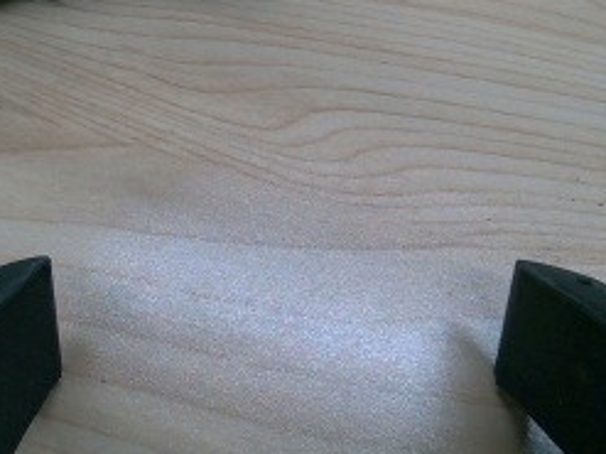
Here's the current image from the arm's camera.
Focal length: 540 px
Input: How much distance separates the camera from the surface at (33, 99)? A rough figure will do.
Output: The depth of the surface at (33, 99) is 69mm.
Input: Camera distance of the surface at (356, 217)? A rough figure will do.
Output: The camera is separated from the surface at (356, 217) by 66mm.
Input: checking depth order, the surface at (131, 406) or the surface at (236, 128) nearer the camera?
Output: Depth-wise, of the surface at (131, 406) and the surface at (236, 128), the nearer is the surface at (131, 406).
Input: How distant is the surface at (236, 128) from the surface at (580, 94)? A rough figure will do.
Output: Measured point to point, the surface at (580, 94) and the surface at (236, 128) are 49mm apart.
Input: Of the surface at (555, 227) and the surface at (558, 425), which sits deeper in the scene?
Output: For the surface at (555, 227) versus the surface at (558, 425), the deeper object is the surface at (555, 227).
Input: From the surface at (555, 227), how far is the surface at (131, 406)? A rough figure will do.
Output: As the crow flies, the surface at (555, 227) to the surface at (131, 406) is 53mm.
Input: Depth to the surface at (580, 94), please. A rough figure will do.
Output: The range from the camera to the surface at (580, 94) is 81mm.
